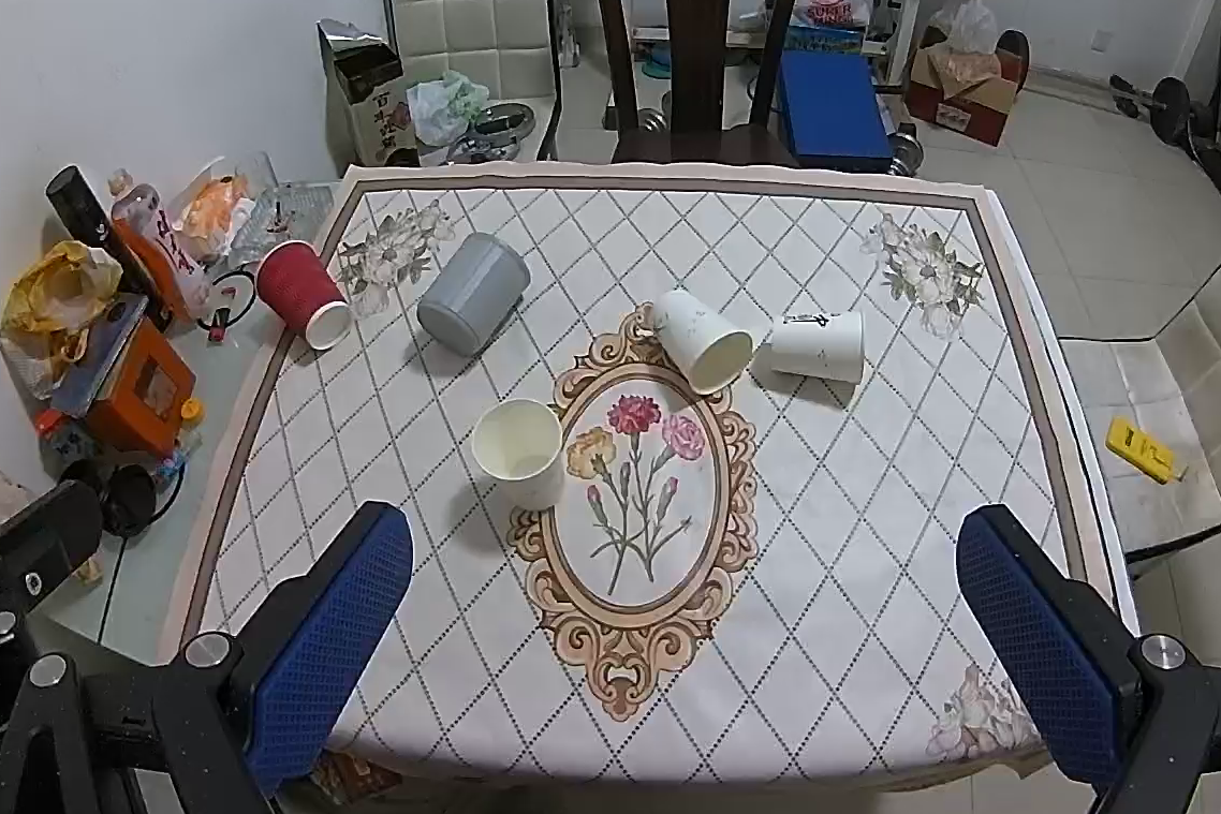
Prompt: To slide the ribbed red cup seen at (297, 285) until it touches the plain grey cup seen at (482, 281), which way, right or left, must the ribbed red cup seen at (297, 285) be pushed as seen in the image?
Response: right

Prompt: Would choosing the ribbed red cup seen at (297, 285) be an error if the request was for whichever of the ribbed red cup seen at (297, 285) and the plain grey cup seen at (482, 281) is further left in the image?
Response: no

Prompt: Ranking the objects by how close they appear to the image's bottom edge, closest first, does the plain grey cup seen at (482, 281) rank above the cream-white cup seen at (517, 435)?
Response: no

